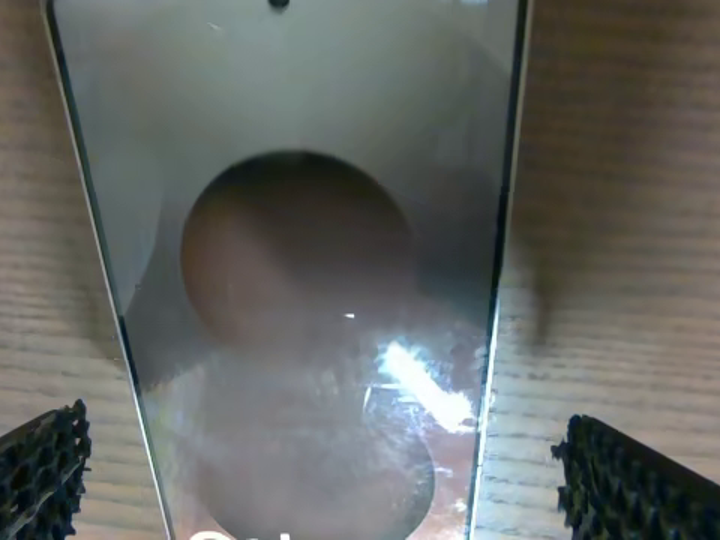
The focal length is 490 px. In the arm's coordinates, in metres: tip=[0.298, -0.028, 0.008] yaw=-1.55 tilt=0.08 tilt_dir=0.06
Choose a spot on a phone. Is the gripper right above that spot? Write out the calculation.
Phone: at (299, 225)
Spot straight below the gripper: (329, 399)
Gap right in the picture: about -0.005 m
Gap up in the picture: about 0.040 m
Picture right, in the arm's axes = (cos(yaw), sin(yaw)) = (cos(-1.55), sin(-1.55)) = (0.021, -1.000)
Picture up, in the arm's axes = (-sin(yaw), cos(yaw)) = (1.000, 0.021)
Move = gap right * picture right + gap up * picture up = -0.005 * (0.021, -1.000) + 0.040 * (1.000, 0.021) = (0.040, 0.006) m
New position = tip + move = (0.298, -0.028) + (0.040, 0.006) = (0.338, -0.022) m
Distance to move = sqrt(0.040^2 + 0.006^2) = 0.040 m
Lined up (within 0.02 m)? 0.040 >= 0.02, so no
